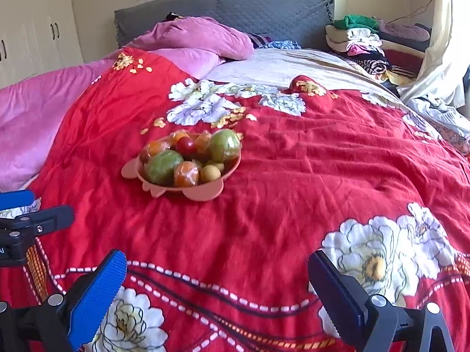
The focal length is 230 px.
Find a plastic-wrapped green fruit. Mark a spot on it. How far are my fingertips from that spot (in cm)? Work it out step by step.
Where the fingertips would meet: pixel (218, 252), depth ≈ 12.9 cm
Plastic-wrapped green fruit: pixel (224, 144), depth ≈ 27.6 cm
Ahead = object depth − fingertip depth = 27.6 − 12.9 = 14.7 cm
Right of the fingertips ≈ 0.8 cm
Down from the fingertips ≈ -9.3 cm
Straight-line distance = √(ahead² + right² + down²) = √(14.7² + 0.8² + (-9.3)²) = 17.4 cm
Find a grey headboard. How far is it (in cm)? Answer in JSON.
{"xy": [293, 14], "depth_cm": 145.5}
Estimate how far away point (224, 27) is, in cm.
90.0
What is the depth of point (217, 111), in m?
0.436
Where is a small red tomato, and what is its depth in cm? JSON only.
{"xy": [185, 147], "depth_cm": 30.2}
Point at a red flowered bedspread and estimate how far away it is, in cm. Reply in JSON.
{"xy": [216, 330], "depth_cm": 15.2}
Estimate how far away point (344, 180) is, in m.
0.254
